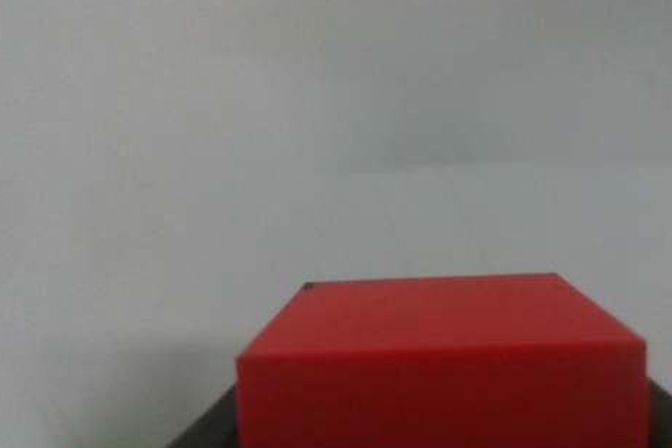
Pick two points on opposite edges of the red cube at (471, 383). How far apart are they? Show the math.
Real size ≈ 5.8 cm
Edges: (238, 383), (648, 383)
Size in pixels = 648 − 238 = 410 px
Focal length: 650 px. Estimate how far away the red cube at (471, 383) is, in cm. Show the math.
Distance from the camera = focal length × real size ÷ size in pixels = 650 × 5.8 ÷ 410 = 9.2 cm
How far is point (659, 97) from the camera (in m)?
0.225
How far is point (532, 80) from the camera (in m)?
0.223
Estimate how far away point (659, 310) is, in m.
0.223
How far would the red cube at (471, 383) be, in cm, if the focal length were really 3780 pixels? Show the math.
Distance from the camera = focal length × real size ÷ size in pixels = 3780 × 5.8 ÷ 410 = 53.5 cm
